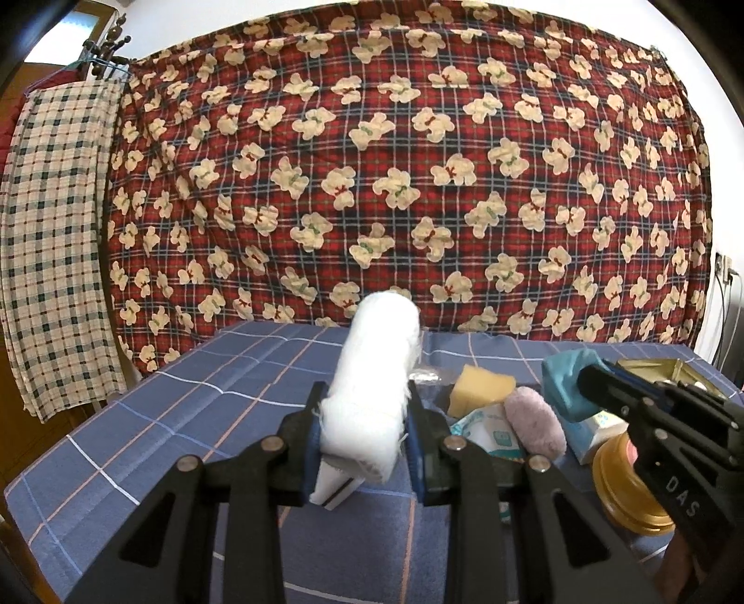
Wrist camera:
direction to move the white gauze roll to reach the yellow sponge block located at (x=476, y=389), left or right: right
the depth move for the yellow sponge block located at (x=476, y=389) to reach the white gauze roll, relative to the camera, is closer
